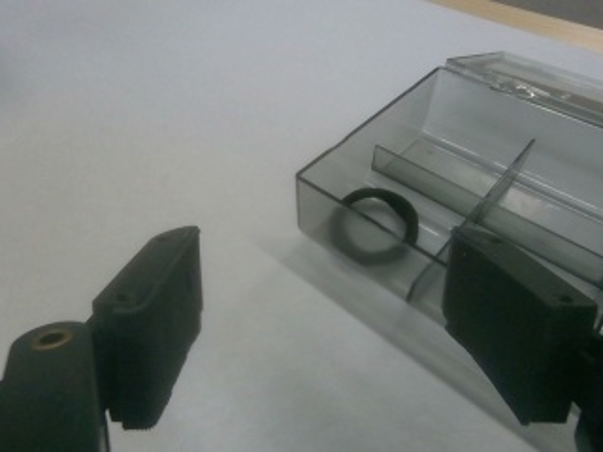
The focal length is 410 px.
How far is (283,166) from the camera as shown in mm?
242

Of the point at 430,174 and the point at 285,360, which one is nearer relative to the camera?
the point at 285,360

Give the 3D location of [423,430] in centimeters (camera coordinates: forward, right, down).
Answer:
(15.2, 4.5, 7.5)

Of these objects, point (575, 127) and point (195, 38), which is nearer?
point (575, 127)

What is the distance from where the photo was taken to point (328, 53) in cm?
33.0

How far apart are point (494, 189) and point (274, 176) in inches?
4.57

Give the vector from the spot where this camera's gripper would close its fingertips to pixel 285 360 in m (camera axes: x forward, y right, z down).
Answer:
(0.055, -0.012, 0.049)

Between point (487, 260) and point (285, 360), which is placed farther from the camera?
point (285, 360)

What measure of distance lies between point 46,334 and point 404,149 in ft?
0.712

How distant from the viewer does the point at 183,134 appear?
262mm

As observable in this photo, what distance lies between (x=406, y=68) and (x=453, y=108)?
0.304ft

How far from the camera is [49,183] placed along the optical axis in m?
0.234

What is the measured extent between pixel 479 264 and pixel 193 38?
34.3 cm

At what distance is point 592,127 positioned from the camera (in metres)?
0.197

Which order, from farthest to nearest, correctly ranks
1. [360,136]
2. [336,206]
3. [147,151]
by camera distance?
[147,151]
[360,136]
[336,206]

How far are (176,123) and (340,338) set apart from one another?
0.593 feet

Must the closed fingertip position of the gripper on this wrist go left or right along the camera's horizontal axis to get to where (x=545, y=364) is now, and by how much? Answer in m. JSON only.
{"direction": "right", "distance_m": 0.035}

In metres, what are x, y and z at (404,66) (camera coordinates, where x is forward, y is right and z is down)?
(0.316, 0.078, -0.122)

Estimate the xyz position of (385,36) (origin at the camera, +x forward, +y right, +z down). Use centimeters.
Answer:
(34.9, 7.1, -16.1)

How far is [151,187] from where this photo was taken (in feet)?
0.756

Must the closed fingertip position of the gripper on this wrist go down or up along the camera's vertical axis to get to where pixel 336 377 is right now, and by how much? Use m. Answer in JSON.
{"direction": "down", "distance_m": 0.054}

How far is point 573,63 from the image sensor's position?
12.54 inches

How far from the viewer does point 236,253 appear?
20.1 cm

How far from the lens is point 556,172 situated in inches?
8.65

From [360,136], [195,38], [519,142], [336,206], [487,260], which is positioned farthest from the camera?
[195,38]

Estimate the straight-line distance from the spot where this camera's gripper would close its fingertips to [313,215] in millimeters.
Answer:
66
